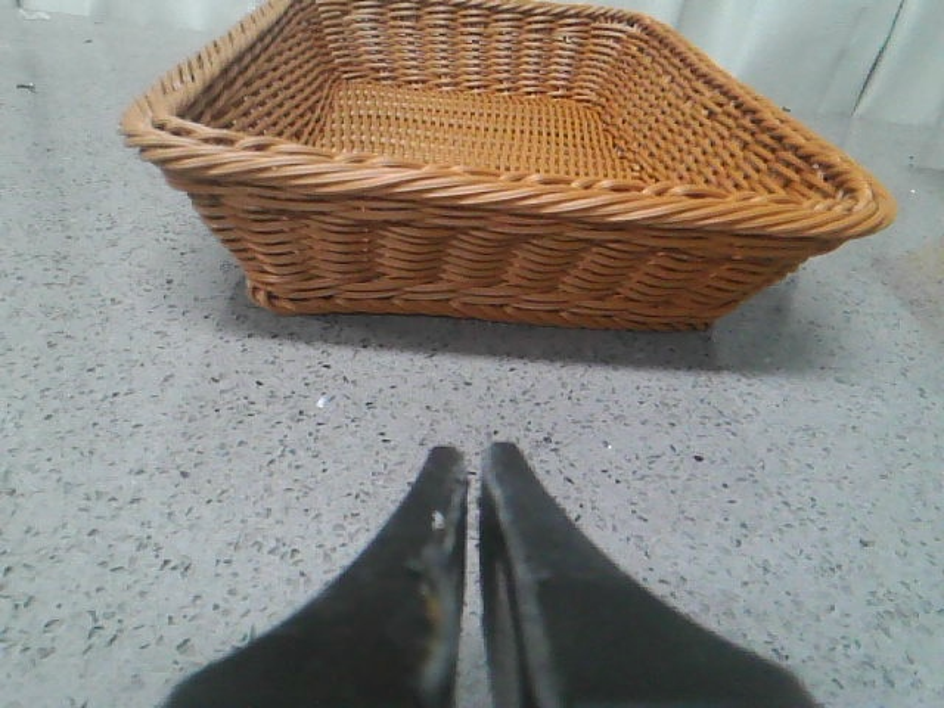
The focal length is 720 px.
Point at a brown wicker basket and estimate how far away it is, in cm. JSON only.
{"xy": [503, 257], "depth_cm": 23.5}
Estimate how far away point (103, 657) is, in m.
0.146
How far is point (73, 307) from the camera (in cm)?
24.8
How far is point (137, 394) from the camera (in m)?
0.213
